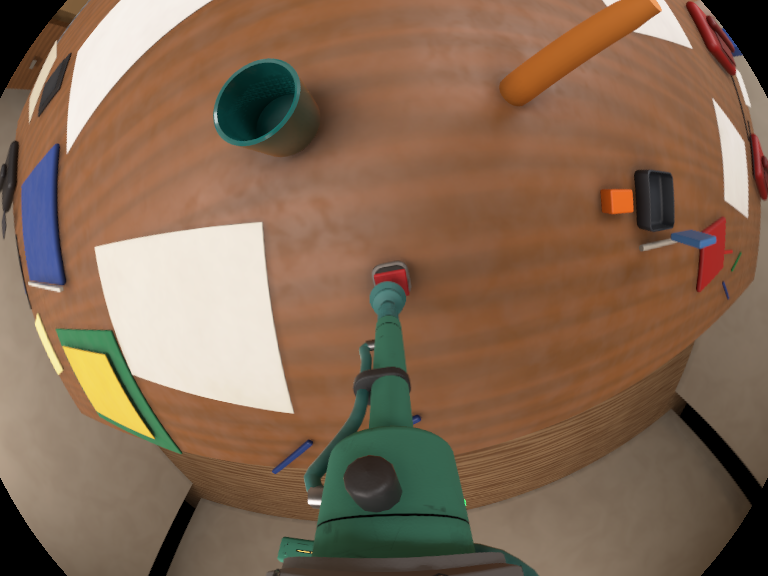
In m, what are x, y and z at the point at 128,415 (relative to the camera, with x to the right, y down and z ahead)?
(-0.622, 0.311, 0.348)

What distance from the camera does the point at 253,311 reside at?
270 millimetres

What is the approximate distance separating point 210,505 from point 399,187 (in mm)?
4020

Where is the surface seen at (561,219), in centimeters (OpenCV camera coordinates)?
(20.1, -7.8, 23.7)

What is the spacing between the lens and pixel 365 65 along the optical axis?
0.190 metres

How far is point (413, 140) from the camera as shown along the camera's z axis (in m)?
0.217

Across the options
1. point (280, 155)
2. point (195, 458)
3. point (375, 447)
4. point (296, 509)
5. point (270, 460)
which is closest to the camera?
point (375, 447)

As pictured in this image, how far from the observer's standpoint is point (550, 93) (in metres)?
0.190

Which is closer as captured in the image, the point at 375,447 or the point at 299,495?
the point at 375,447

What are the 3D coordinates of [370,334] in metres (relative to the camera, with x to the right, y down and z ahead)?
(-0.015, 0.051, 0.281)

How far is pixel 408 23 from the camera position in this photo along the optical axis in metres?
0.170

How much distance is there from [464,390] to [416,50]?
40.3cm

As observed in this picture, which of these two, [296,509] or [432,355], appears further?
[296,509]

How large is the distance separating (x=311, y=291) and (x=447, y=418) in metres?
0.253

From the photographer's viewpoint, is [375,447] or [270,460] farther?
[270,460]

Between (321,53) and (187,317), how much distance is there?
0.357 meters

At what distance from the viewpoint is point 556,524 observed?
1.263 meters

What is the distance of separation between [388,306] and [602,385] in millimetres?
437

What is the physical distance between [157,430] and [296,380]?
0.470 m

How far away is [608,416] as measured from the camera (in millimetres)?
1417

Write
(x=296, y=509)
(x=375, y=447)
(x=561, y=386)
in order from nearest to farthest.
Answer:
1. (x=375, y=447)
2. (x=561, y=386)
3. (x=296, y=509)

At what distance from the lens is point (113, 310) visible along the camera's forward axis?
0.904 feet

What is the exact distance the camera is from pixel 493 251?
0.251 metres
